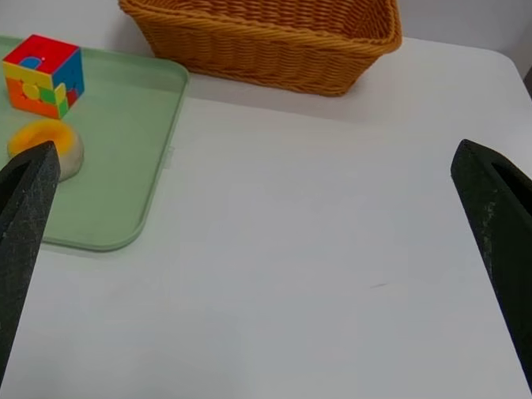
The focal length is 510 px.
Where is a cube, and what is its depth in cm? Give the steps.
Position in the image: (42, 66)
Endpoints: (2, 64), (83, 87)
Span in the image = √((83 − 2)² + (87 − 64)²) = 84 px
Physical span ≈ 8.2 cm
Distance = focal length × physical span ÷ span in the image = 510 × 8.2 ÷ 84 = 49.8 cm
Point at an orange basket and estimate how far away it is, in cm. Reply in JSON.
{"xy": [284, 36], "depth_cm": 49.6}
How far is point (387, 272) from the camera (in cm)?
41.0
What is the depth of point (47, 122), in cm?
44.8
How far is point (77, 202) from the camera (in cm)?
43.8
